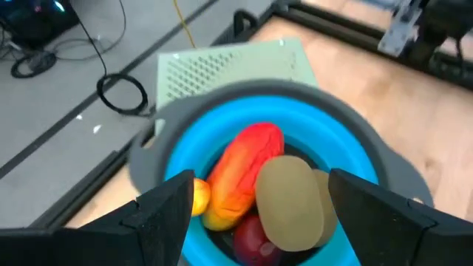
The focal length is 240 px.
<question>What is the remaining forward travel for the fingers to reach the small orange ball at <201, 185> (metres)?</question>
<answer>Roughly 0.081 m</answer>
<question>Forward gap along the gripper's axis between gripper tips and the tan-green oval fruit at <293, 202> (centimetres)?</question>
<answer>Roughly 4.2 cm</answer>
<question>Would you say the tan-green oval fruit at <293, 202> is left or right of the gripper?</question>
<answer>Right</answer>
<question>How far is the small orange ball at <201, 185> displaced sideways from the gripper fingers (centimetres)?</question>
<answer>Left 4.2 cm</answer>
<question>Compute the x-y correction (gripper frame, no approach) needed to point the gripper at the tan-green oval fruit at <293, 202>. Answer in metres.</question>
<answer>Right 0.027 m / down 0.044 m</answer>
